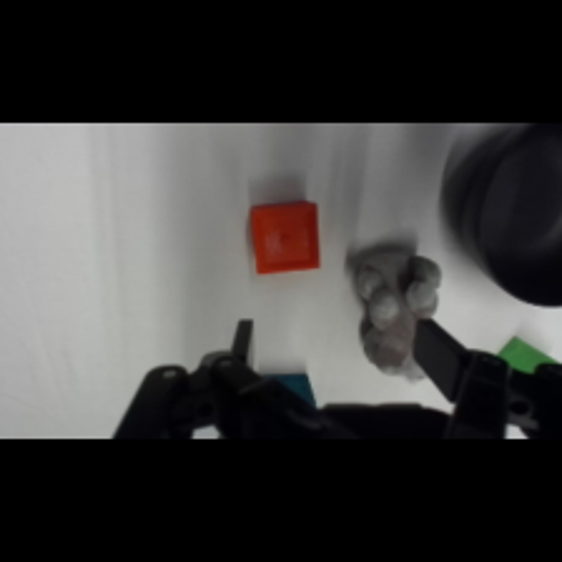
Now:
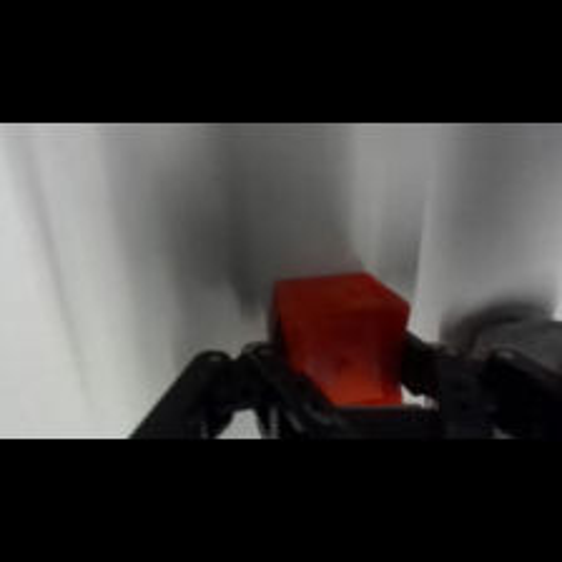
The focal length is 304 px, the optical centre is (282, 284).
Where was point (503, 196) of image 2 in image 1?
[384, 176]
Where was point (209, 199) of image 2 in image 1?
[218, 156]
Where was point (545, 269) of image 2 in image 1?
[409, 224]
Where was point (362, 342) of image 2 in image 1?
[288, 232]
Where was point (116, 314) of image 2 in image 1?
[156, 218]
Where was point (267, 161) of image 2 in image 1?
[253, 139]
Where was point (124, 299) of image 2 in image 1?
[162, 209]
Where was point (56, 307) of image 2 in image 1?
[122, 208]
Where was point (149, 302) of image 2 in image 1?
[176, 213]
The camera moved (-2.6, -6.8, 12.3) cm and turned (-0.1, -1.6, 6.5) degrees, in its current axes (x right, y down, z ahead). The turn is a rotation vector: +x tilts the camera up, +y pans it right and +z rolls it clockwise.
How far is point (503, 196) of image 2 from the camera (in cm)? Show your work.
Same point in image 1: (384, 176)
Lens distortion: small
With the camera's turn undone = (384, 176) rotated by (0.1, 1.6, -6.5) degrees = (380, 163)
Parallax in x = 380 − 503 = -123 px
Pixels from centre = 380 − 282 = 98 px
Depth = (focal length × move right − pixels from centre × move ahead) / parallax = (304 × (-2.6) − 98 × 12.3) / (-123) = (-790.4 − 1205.4) / (-123) = -1995.8 / (-123) = 16.2 cm
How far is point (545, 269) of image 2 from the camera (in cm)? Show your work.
Same point in image 1: (409, 224)
Lens distortion: small
With the camera's turn undone = (409, 224) rotated by (0.1, 1.6, -6.5) degrees = (411, 208)
Parallax in x = 411 − 545 = -134 px
Pixels from centre = 411 − 282 = 129 px
Depth = (focal length × move right − pixels from centre × move ahead) / parallax = (304 × (-2.6) − 129 × 12.3) / (-134) = (-790.4 − 1586.7) / (-134) = -2377.1 / (-134) = 17.7 cm
